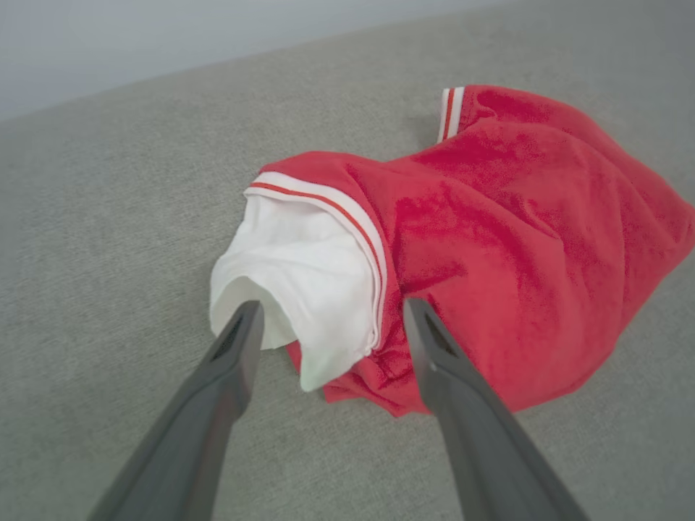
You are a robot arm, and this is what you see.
Guess how far the point at (363, 464) is from the lens. Report lengths in cm. 19.3
Estimate depth: the point at (689, 235). Report lengths in cm. 21.2
The point at (530, 330) and the point at (556, 459): how much farther off is the second one? Report lengths in cm. 3.4
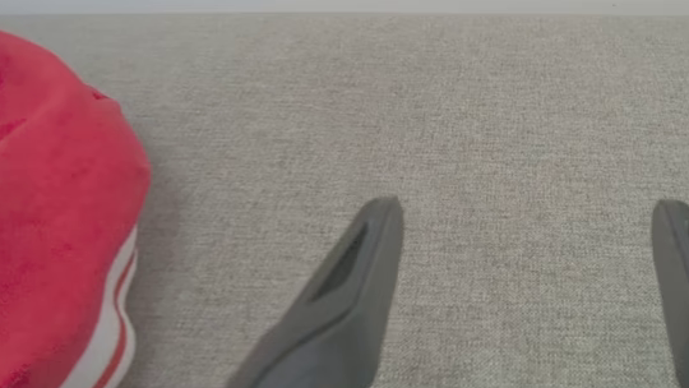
Guess how far the point at (264, 320) is from the lens. Report lengths in cm. 19.8
Estimate depth: the point at (300, 116). Report lengths in cm. 27.1
The point at (521, 346) and the point at (507, 231): how much farther off is the second one? Report lengths in cm. 3.0
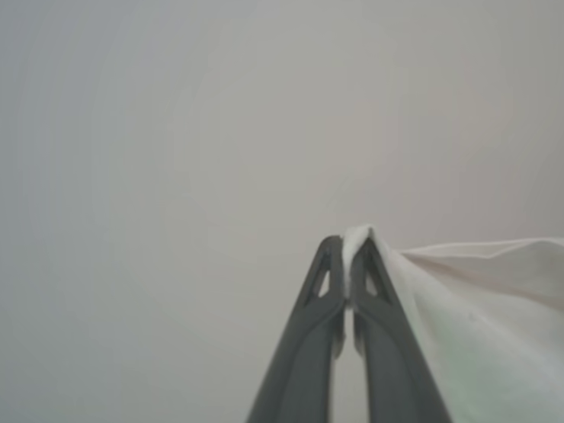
Guess how far the point at (395, 60) is from the lens. Report lengths in cm. 34.9
Estimate depth: the point at (49, 188). Report lengths in cm. 36.8
